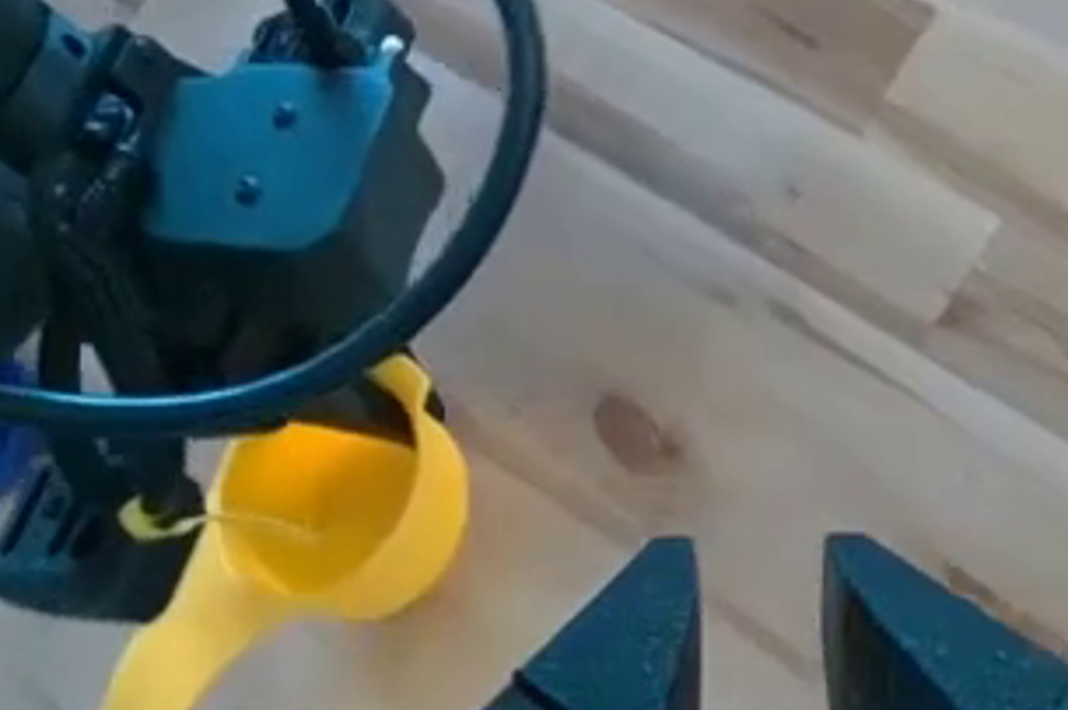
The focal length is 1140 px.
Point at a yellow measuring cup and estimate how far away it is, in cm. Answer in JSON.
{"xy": [334, 505], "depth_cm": 33.0}
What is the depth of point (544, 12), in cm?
37.4
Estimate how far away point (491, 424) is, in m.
0.36
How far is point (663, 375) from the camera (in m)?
0.34
